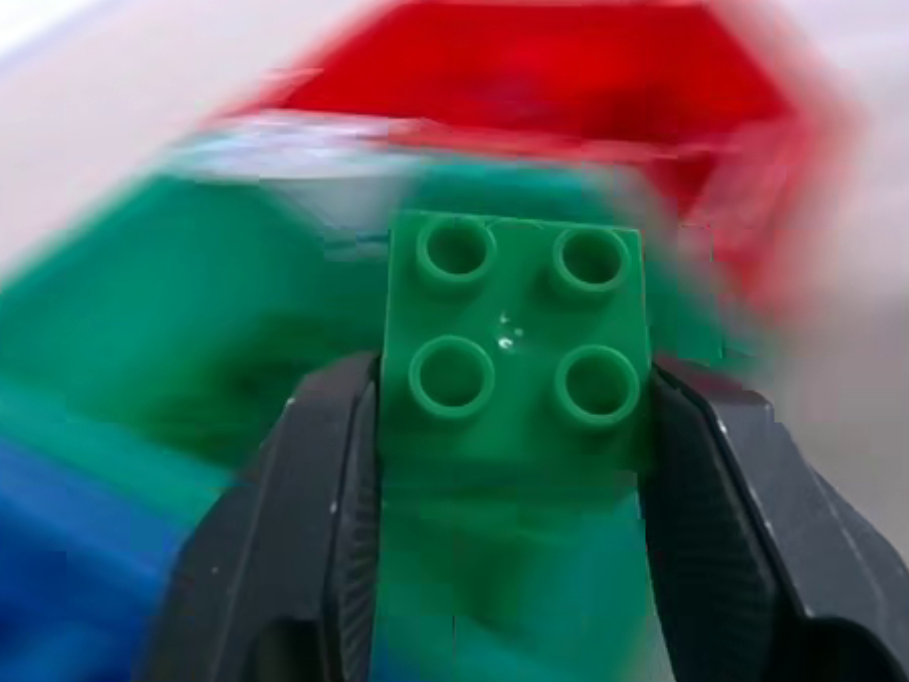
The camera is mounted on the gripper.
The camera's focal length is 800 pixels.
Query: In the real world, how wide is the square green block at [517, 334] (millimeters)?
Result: 32 millimeters
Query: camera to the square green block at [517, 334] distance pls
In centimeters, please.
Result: 9.6 centimeters
